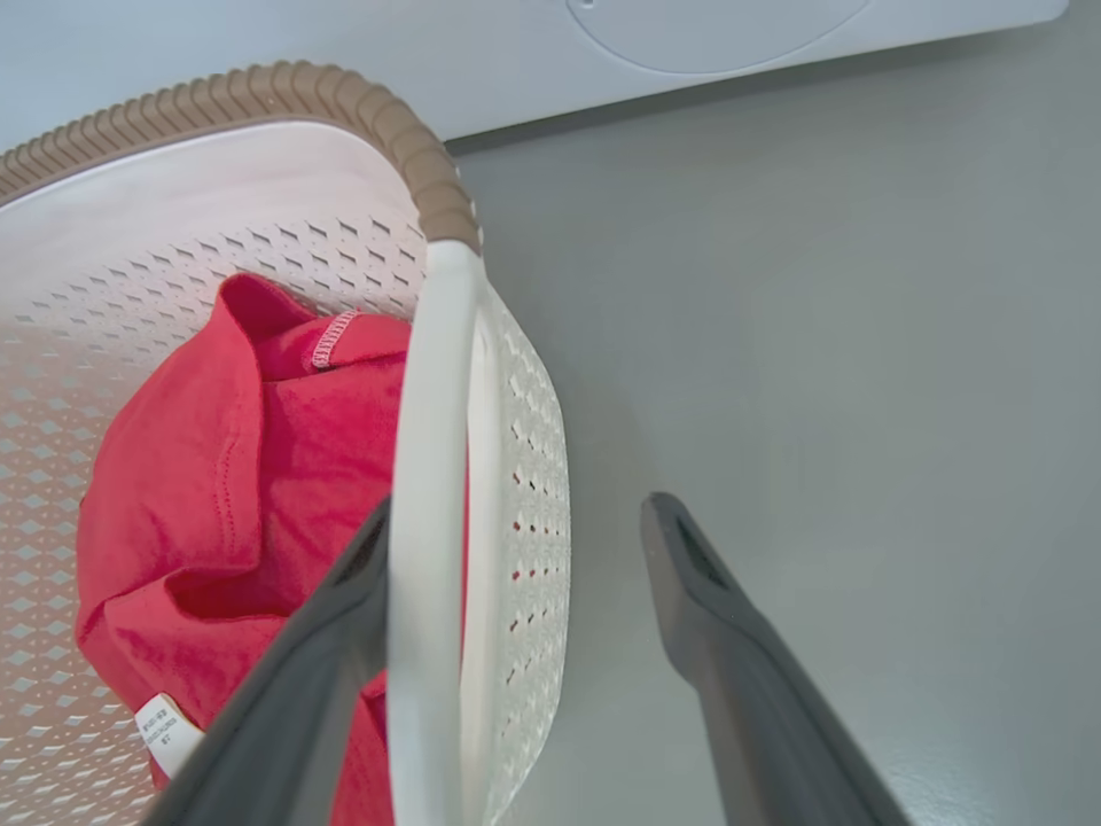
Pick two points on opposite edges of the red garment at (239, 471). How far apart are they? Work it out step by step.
Real size ≈ 15.5 cm
Opposite edges: (92, 663), (361, 314)
Apparent size = √((361 − 92)² + (663 − 314)²) = 441 px
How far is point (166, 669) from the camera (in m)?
0.17
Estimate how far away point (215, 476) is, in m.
0.18
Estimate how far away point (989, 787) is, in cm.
17.3
